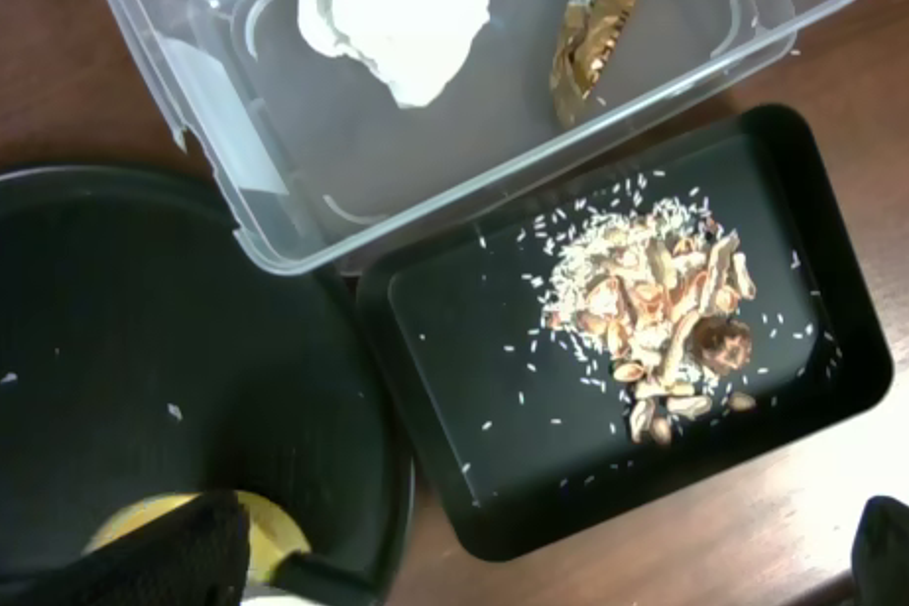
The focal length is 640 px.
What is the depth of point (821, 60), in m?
0.395
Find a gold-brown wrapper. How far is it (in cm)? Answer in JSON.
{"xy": [599, 24], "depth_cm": 35.5}
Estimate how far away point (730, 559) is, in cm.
41.0
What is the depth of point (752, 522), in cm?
41.0
